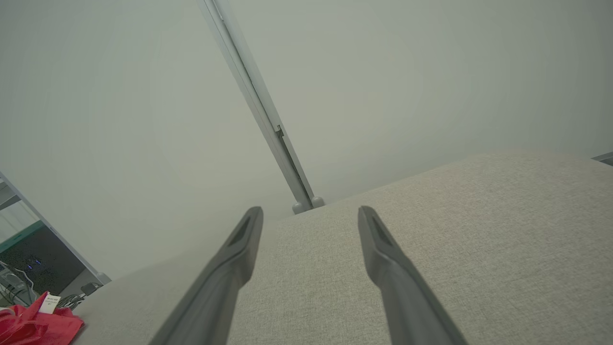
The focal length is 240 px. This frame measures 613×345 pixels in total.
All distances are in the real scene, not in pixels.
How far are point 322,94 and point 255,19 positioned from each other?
252 millimetres

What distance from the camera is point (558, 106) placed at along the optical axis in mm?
633

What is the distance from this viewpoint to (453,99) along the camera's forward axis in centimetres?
64.9

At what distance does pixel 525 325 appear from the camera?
173 millimetres

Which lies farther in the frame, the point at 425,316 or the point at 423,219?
the point at 423,219

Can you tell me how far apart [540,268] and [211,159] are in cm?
79.3

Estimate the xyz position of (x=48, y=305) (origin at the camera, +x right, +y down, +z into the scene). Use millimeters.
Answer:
(-485, 214, 418)

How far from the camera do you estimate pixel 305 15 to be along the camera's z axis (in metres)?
0.584

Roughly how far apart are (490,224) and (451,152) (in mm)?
531

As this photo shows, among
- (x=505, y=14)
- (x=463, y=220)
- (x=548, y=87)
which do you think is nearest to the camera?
(x=463, y=220)

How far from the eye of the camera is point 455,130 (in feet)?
2.257

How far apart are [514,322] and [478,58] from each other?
0.679 meters

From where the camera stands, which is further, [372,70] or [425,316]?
[372,70]

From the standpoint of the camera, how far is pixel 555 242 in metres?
0.219

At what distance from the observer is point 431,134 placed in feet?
2.290

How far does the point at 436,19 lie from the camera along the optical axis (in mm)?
569

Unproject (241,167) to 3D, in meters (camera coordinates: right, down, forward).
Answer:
(-0.216, -0.080, 0.783)

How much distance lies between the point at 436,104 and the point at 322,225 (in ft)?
1.710

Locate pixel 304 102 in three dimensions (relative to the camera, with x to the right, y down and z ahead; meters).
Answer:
(-0.006, -0.258, 0.681)

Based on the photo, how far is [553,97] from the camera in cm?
62.4

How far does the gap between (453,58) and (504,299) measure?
63.9 centimetres

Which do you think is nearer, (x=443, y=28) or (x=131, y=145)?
(x=443, y=28)

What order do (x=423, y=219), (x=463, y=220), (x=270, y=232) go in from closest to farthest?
(x=463, y=220)
(x=423, y=219)
(x=270, y=232)
